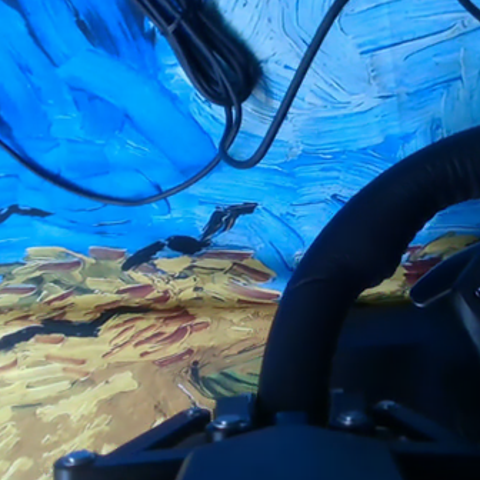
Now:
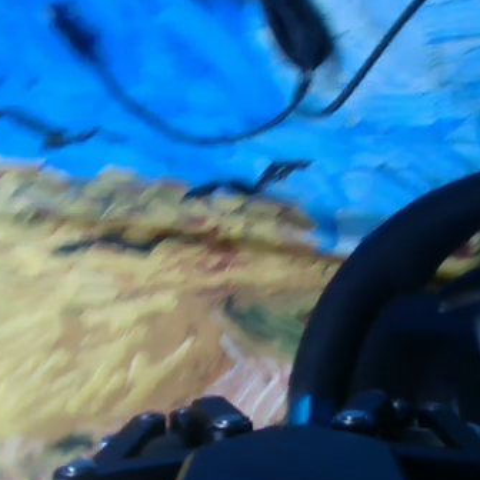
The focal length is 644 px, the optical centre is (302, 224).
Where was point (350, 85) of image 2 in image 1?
[279, 113]
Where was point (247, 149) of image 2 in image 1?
[184, 202]
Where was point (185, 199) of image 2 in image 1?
[124, 268]
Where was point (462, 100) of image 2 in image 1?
[409, 112]
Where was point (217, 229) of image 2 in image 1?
[167, 294]
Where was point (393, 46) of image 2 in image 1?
[323, 65]
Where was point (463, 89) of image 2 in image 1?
[408, 99]
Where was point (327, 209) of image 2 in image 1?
[283, 253]
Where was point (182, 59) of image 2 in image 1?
[93, 116]
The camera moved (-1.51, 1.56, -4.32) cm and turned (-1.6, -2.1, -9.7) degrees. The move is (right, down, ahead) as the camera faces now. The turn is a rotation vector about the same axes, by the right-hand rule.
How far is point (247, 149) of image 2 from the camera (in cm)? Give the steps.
In image 1: (184, 202)
Lens distortion: small
Corrected for the turn = (184, 202) rotated by (1.6, 2.1, 9.7) degrees = (215, 167)
Disparity in x = 215 − 247 = -32 px
Pixels from centre = 215 − 302 = -87 px
Depth = (focal length × move right − pixels from centre × move ahead) ÷ disparity = (644 × (-1.51) − (-87) × (-4.32)) ÷ (-32) = (-972.44 − 375.84) ÷ (-32) = -1348.28 ÷ (-32) = 42.1 cm
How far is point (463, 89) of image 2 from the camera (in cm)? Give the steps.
In image 1: (408, 99)
Lens distortion: small
Corrected for the turn = (408, 99) rotated by (1.6, 2.1, 9.7) degrees = (454, 101)
Disparity in y = 101 − 89 = 12 px
Pixels from centre = 101 − 224 = -123 px
Depth = (focal length × move down − pixels from centre × move ahead) ÷ disparity = (644 × 1.56 − (-123) × (-4.32)) ÷ 12 = (1004.64 − 531.36) ÷ 12 = 473.28 ÷ 12 = 39.4 cm
